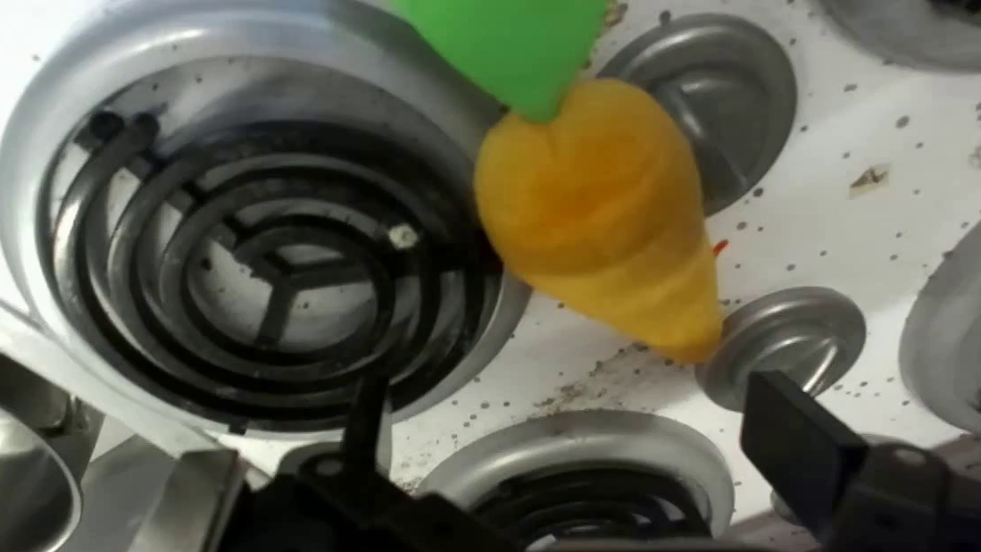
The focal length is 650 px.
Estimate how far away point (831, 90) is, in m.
0.163
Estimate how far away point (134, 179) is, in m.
0.155
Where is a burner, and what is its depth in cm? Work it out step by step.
Location: (300, 202)
Edges: (52, 266), (496, 285)
Span in the image = sqrt((496 - 52)^2 + (285 - 266)^2) = 444 px
True span ≈ 11.5 cm
Distance from the camera = focal length * true span / span in the image = 650 * 11.5 / 444 = 16.8 cm
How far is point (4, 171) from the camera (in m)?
0.155
